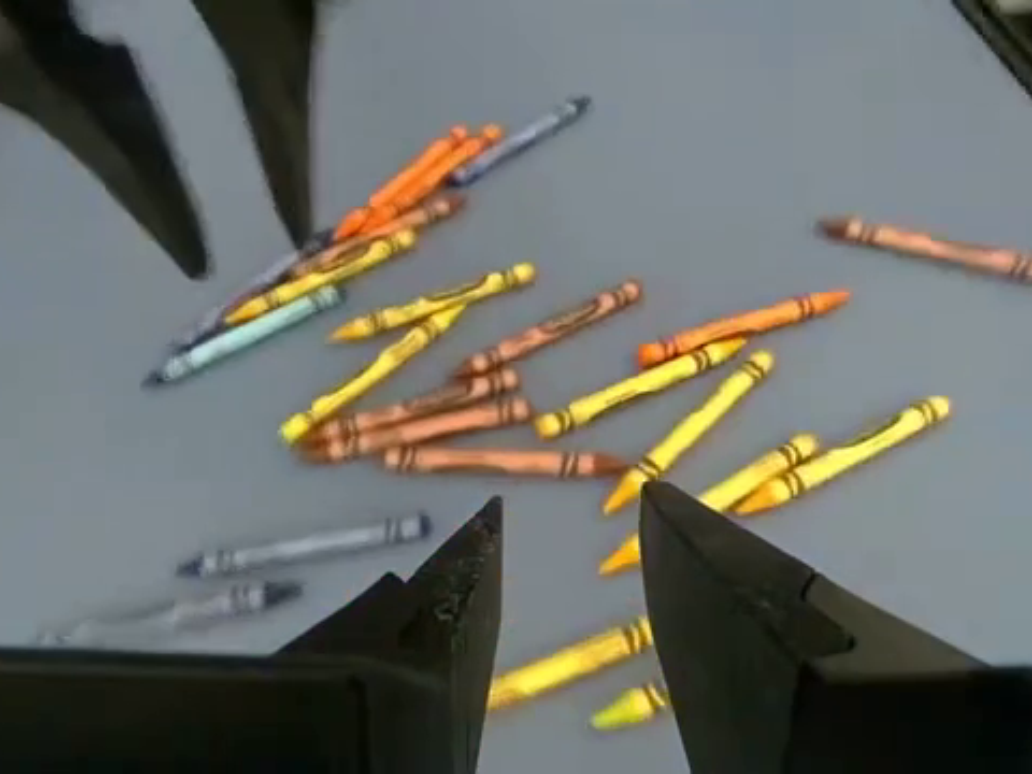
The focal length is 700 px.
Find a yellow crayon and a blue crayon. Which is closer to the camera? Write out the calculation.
Yellow crayon: at (691, 364), depth: about 27.4 cm
Blue crayon: at (572, 108), depth: about 36.3 cm
Compare the depths: 27.4 < 36.3
Answer: yellow crayon
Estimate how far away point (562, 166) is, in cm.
34.6
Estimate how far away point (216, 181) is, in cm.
35.9
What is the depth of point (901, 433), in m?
0.252
